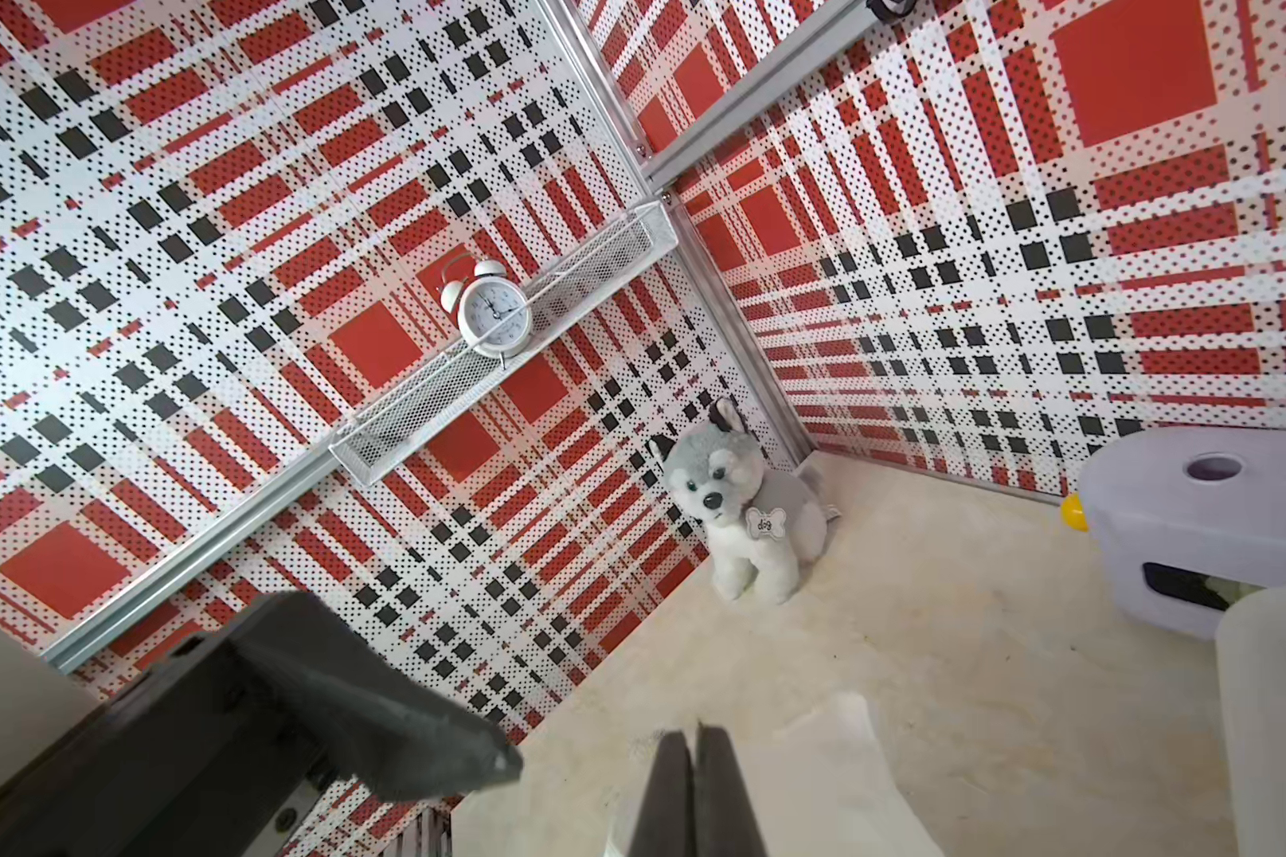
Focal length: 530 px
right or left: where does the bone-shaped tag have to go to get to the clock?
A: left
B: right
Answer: A
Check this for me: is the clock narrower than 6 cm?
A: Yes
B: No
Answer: B
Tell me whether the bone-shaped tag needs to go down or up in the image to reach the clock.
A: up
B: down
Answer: A
